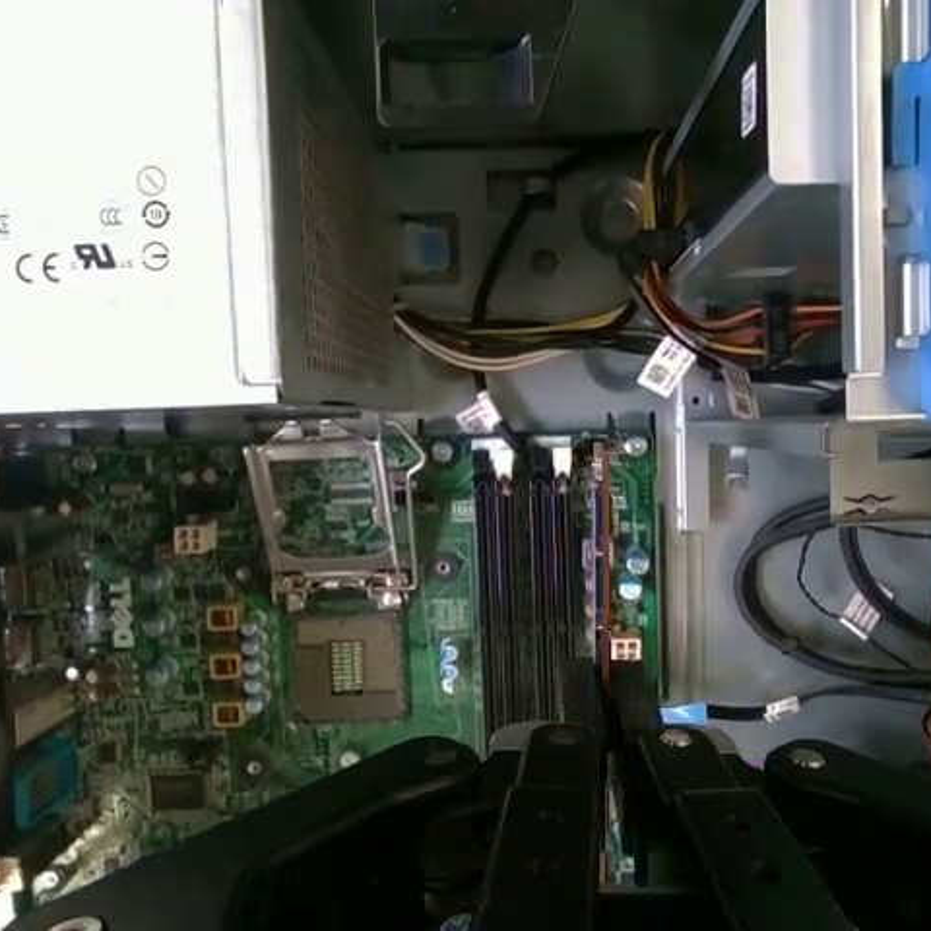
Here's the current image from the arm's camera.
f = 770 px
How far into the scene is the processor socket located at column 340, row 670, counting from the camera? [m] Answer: Approx. 0.290 metres
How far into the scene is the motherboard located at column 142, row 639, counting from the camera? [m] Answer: Approx. 0.288 metres
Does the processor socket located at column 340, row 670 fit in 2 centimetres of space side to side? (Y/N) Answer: N
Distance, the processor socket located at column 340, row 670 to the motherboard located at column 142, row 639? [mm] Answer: Approx. 76 millimetres
